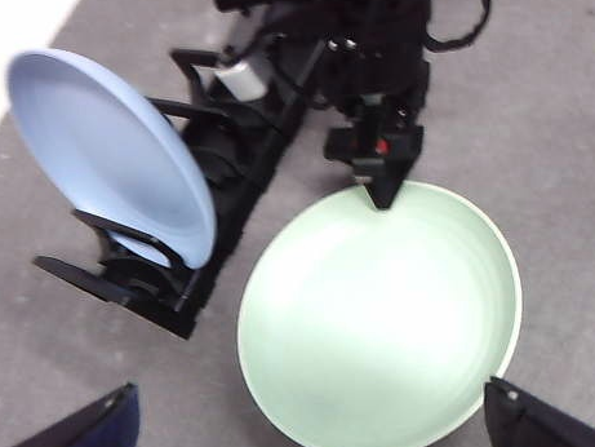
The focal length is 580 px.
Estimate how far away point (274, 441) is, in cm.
41.9
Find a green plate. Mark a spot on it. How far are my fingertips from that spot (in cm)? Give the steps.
Where the fingertips would meet: at (312, 399), depth ~ 13.3 cm
Green plate: at (382, 326), depth ~ 41.5 cm
Ahead = object depth - fingertip depth = 41.5 - 13.3 = 28.2 cm
Right of the fingertips ~ 4.9 cm
Down from the fingertips ~ 0.5 cm
Straight-line distance = sqrt(ahead**2 + right**2 + down**2) = sqrt(28.2**2 + 4.9**2 + 0.5**2) = 28.6 cm
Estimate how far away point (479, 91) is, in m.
0.46
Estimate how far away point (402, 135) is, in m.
0.40
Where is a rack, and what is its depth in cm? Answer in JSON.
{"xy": [149, 275], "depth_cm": 49.9}
